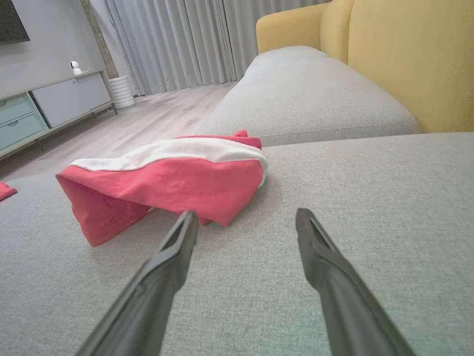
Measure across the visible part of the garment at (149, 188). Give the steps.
Real size ≈ 18.2 cm
Edge pixels: (71, 201), (265, 171)
Size in pixels = √((265 - 71)² + (201 - 171)²) = 196 px
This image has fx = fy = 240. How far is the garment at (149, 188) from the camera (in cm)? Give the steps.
Depth = focal length × real size / size in pixels = 240 × 18.2 / 196 = 22.3 cm
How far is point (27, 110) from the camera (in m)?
1.847
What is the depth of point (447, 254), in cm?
17.3
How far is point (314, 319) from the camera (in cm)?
15.4
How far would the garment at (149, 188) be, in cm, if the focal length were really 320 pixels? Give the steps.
Depth = focal length × real size / size in pixels = 320 × 18.2 / 196 = 29.7 cm
